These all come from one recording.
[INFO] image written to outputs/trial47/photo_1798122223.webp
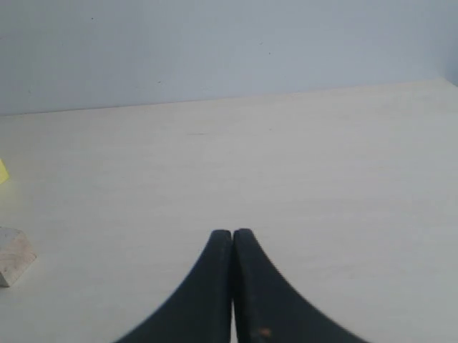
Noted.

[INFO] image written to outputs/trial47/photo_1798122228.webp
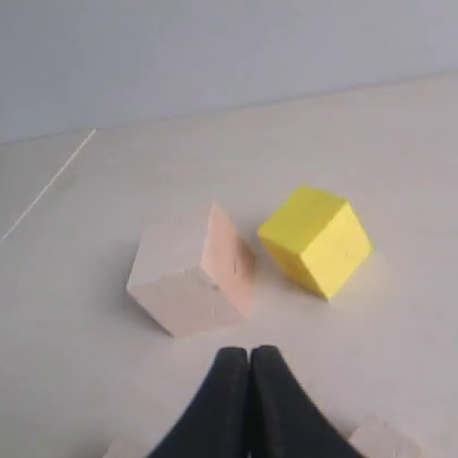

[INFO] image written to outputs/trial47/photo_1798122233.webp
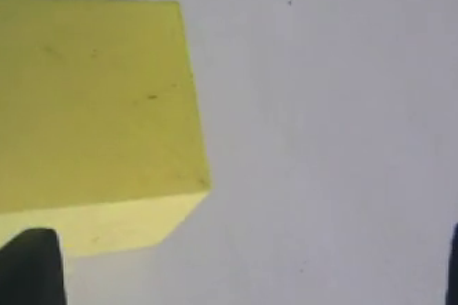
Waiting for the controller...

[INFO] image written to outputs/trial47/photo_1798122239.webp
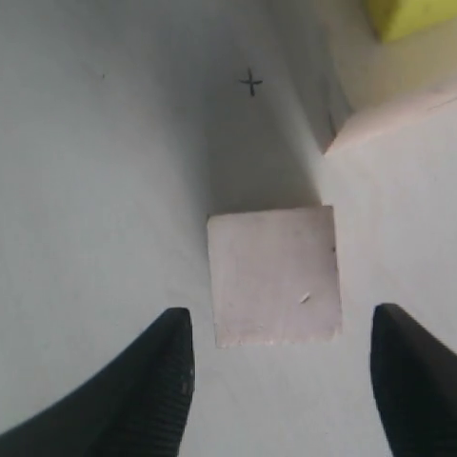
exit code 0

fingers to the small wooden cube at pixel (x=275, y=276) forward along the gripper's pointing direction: 25mm.
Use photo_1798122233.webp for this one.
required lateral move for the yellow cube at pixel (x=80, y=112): Left.
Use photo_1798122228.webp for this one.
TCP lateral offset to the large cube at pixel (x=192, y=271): 39mm to the left.
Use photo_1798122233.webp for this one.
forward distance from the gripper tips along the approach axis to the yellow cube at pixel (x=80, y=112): 61mm.
